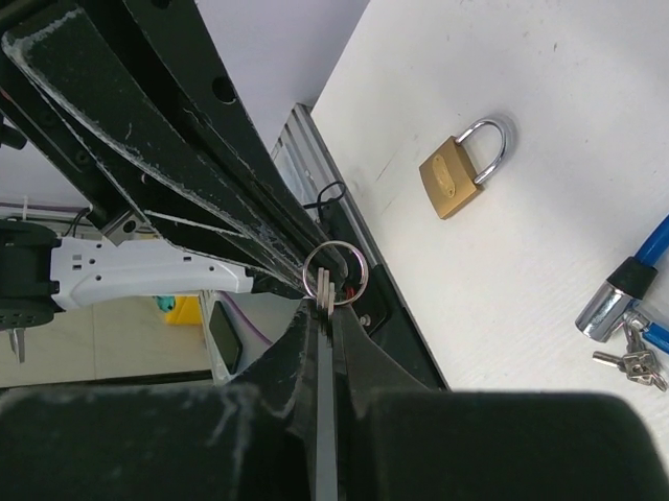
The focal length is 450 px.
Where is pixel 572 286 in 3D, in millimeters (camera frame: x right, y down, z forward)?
(185, 28, 349)

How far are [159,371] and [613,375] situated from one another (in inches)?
106.34

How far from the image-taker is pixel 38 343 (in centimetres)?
242.9

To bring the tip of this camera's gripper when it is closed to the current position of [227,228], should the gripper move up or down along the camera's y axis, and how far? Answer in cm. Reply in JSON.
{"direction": "up", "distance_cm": 2.8}

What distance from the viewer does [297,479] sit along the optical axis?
0.057 metres

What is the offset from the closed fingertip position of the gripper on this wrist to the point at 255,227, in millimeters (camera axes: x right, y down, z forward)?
(-26, -27, 9)

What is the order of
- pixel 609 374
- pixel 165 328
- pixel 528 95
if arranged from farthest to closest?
pixel 165 328 > pixel 528 95 > pixel 609 374

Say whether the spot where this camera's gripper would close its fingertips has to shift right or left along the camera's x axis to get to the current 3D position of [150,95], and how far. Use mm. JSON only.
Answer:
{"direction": "left", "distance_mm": 57}

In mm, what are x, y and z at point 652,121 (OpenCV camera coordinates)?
(220, -89, 310)

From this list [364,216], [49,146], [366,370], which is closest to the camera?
[366,370]

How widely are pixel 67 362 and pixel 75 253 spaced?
7.944 ft

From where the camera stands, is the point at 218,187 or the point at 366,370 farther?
the point at 218,187

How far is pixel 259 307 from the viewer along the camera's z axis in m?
0.807

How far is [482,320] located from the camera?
16.41 inches

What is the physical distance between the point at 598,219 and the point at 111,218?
32.6cm

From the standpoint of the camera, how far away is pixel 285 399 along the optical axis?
7.1 cm

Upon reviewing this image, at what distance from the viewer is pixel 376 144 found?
0.562m

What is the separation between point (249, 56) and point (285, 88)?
0.082 metres

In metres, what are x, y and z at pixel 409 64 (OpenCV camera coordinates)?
(0.086, -0.216, 0.523)

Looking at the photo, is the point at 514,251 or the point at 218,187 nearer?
the point at 218,187

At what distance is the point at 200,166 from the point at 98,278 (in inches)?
13.71

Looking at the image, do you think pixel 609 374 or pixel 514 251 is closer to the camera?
pixel 609 374

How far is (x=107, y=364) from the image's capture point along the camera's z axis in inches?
99.65

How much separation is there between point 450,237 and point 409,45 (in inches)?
9.37

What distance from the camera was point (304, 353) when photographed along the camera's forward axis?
0.314ft

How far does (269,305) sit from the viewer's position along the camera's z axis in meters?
0.776

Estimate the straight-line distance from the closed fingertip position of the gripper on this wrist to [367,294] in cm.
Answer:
40.1
